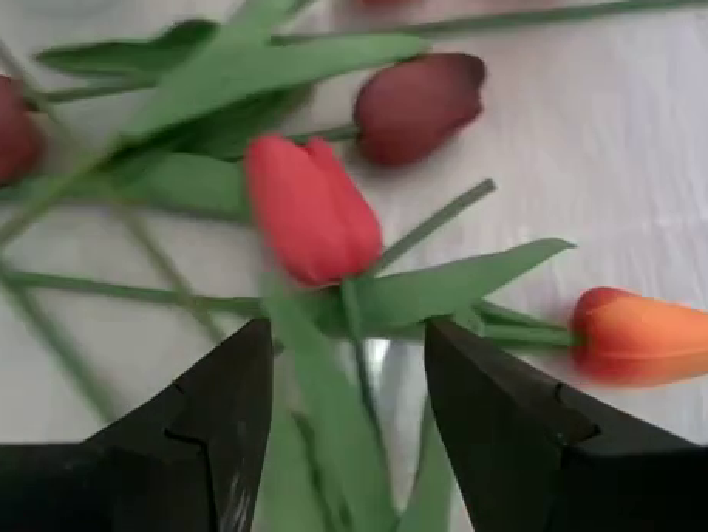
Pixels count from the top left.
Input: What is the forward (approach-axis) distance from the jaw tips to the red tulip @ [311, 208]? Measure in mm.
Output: 41
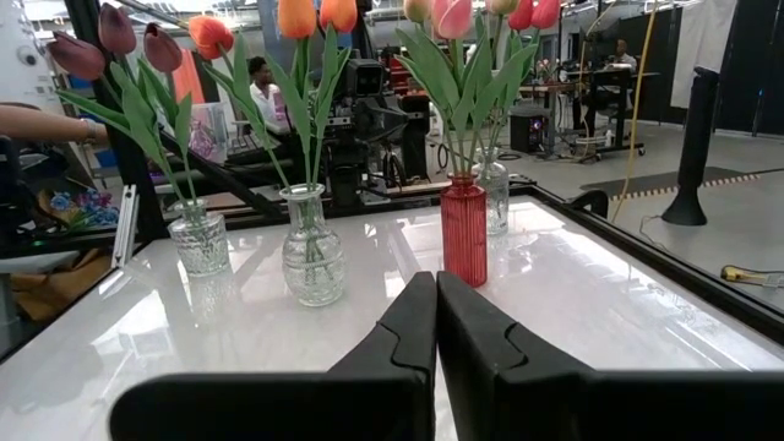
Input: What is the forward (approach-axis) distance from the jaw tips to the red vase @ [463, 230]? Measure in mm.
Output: 320
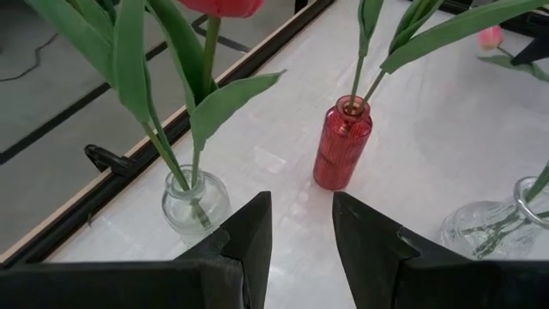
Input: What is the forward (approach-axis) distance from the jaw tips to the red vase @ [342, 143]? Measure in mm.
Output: 189
